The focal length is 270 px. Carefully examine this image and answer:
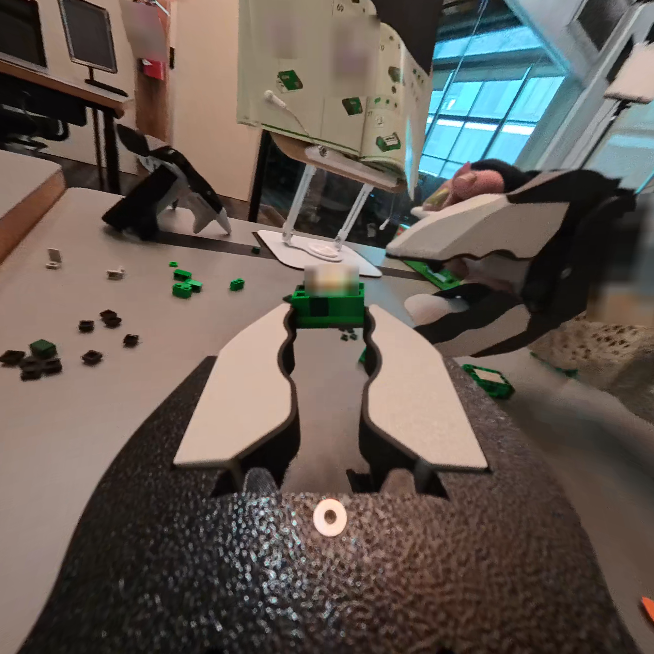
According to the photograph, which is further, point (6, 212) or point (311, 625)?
point (6, 212)

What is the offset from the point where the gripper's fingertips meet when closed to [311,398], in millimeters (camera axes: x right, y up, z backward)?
(-13, -67, -79)

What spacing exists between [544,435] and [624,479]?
0.08 metres

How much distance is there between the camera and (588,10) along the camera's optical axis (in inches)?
102.26

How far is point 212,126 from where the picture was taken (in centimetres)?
304.1

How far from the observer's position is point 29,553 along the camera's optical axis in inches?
4.25

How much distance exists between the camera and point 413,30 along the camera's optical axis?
17.28 inches

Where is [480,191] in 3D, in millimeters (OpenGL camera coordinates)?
(92, 81, -164)

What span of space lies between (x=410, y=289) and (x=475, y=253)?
43.1 cm

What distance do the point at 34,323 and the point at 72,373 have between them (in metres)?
0.06

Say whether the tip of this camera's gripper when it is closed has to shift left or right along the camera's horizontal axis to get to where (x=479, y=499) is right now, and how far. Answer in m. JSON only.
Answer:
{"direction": "right", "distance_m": 0.030}

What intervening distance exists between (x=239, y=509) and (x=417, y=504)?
0.03 meters

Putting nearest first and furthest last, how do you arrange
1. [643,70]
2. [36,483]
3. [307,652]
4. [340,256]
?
[307,652]
[36,483]
[340,256]
[643,70]

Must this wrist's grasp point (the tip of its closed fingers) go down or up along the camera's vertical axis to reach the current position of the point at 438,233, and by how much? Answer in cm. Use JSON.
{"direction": "up", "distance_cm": 3.2}

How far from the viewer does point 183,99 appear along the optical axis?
110.50 inches

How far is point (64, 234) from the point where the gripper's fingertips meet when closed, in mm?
350

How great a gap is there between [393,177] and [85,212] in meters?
0.48

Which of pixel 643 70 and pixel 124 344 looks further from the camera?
pixel 643 70

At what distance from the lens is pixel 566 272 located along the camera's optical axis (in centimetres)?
15.1

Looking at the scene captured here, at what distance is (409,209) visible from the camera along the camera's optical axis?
369.0cm

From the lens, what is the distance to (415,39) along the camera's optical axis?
0.45 m

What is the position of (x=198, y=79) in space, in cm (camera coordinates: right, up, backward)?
(-129.5, 249.9, -277.1)

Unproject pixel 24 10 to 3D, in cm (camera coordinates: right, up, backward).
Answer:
(-167.3, 174.6, -151.5)

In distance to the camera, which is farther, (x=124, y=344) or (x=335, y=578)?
(x=124, y=344)

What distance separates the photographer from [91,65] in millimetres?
1841

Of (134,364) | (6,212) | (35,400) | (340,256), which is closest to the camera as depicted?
(35,400)

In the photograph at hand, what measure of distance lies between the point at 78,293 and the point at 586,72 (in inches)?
198.43
